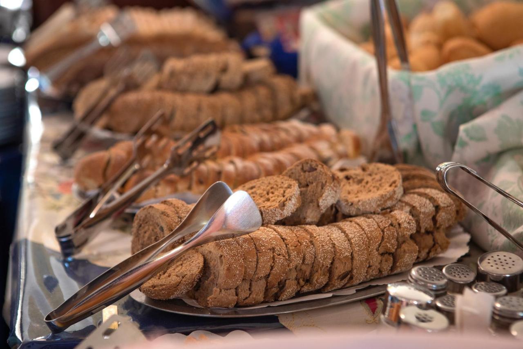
Query: Between the salt shaker at (404, 300) and the bread slice at (293, 262), how far is it? No need to be exact. Don't use digits.
Result: sixteen centimetres
Query: How long is it, the metal serving tong at (149, 259)? No need to be exact. Don't use digits.
Result: twenty-four centimetres
Query: I'm trying to figure out if the salt shaker at (404, 300) or the dark rye bread slice at (276, 264) is closer to the camera. Which?
Result: the salt shaker
